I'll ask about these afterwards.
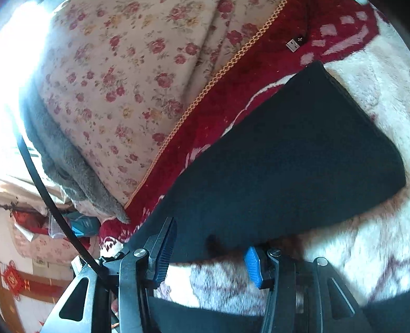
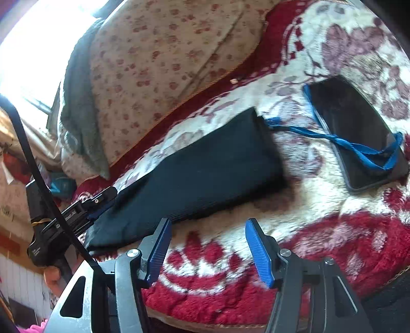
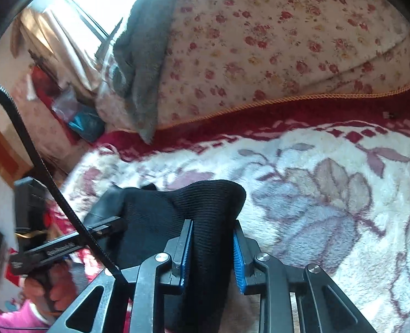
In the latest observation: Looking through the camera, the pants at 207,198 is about 12 centimeters away.
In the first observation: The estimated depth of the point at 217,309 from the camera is 10 centimeters.
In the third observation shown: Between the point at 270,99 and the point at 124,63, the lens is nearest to the point at 270,99.
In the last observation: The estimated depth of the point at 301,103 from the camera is 28 centimeters.
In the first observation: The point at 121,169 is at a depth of 39 centimeters.
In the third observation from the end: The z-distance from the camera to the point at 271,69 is 15 centimeters.
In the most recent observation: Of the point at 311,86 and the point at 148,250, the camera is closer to the point at 148,250.
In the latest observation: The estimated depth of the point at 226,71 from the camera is 35 centimeters.
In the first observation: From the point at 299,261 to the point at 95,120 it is 42 centimeters.
